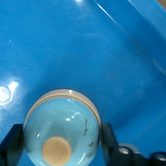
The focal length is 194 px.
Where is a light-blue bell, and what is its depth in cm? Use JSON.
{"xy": [62, 132], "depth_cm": 13.0}
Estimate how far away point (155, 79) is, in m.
0.16
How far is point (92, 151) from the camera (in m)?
0.14
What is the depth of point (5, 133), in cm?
17.3
